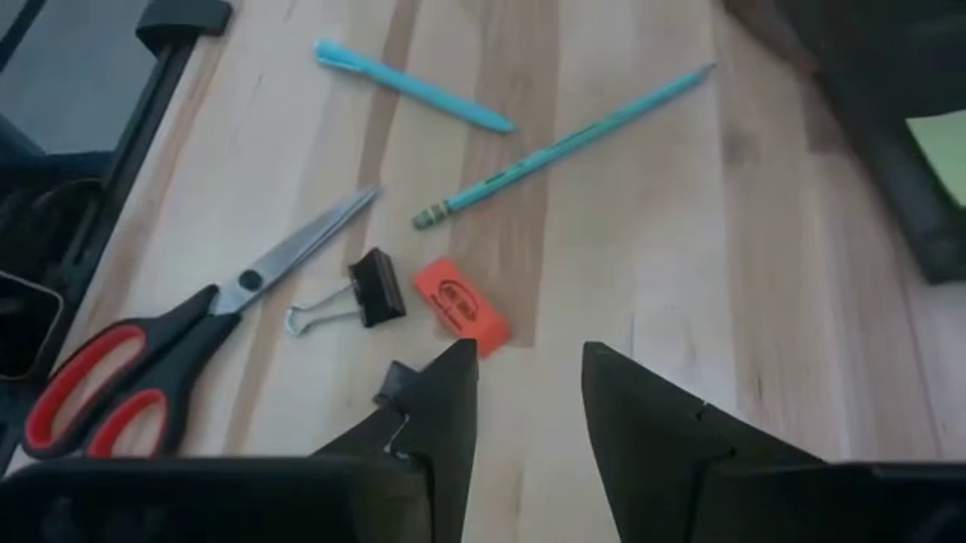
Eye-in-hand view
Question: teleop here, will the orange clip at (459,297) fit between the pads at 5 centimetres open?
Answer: yes

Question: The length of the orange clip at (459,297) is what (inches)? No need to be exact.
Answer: 2 inches

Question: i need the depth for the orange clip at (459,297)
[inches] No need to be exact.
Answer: 9 inches

